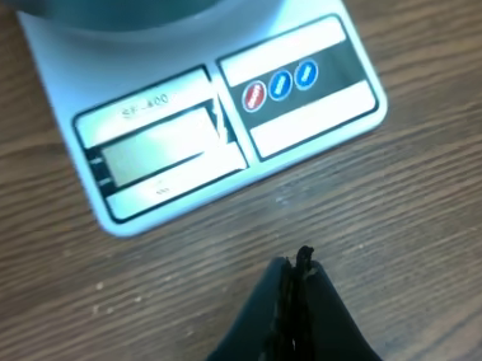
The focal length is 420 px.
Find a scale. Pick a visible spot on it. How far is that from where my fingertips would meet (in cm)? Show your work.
Where the fingertips would meet: at (296, 279), depth ≈ 9.5 cm
Scale: at (201, 101), depth ≈ 20.1 cm
Forward = object depth - fingertip depth = 20.1 - 9.5 = 10.6 cm
Right of the fingertips ≈ -4.7 cm
Down from the fingertips ≈ -4.9 cm
Total distance = √(forward² + right² + down²) = √(10.6² + (-4.7)² + (-4.9)²) = 12.6 cm
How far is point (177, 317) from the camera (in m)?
0.196
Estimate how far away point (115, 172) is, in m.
0.192
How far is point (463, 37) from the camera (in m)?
0.242
